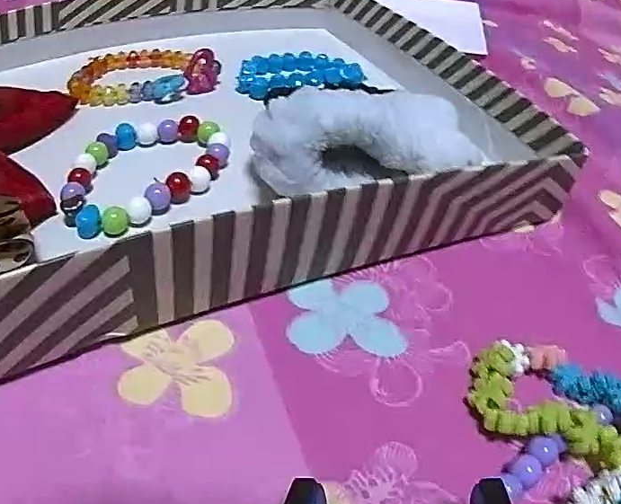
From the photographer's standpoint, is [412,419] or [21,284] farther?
[412,419]

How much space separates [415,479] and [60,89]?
254mm

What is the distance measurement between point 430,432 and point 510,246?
9.9 cm

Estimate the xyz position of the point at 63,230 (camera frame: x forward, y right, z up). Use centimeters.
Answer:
(18.3, -8.8, 1.1)

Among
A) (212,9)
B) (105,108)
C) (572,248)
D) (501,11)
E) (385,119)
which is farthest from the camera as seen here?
(501,11)

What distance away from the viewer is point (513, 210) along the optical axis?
207mm

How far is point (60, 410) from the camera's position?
5.28 inches

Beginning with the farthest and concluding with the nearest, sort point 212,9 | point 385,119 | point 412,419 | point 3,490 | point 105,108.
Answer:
point 212,9 > point 105,108 > point 385,119 > point 412,419 > point 3,490

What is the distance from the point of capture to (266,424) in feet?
0.456

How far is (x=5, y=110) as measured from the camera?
0.702 feet

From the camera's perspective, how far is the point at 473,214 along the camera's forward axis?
0.194 meters

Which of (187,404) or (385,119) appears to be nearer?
(187,404)

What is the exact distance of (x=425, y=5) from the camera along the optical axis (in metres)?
0.381

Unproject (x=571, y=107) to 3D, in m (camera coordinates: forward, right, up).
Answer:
(0.321, 0.162, 0.100)

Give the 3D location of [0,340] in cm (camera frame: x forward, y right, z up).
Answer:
(12.6, -8.1, -1.9)

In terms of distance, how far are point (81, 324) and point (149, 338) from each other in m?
0.023

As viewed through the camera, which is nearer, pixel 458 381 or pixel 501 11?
pixel 458 381

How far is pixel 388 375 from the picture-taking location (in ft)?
0.511

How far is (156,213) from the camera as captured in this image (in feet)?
0.637

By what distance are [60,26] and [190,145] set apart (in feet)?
0.457

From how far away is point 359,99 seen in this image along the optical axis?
0.189m

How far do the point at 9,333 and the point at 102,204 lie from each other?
79 mm

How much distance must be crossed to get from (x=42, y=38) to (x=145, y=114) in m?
0.105
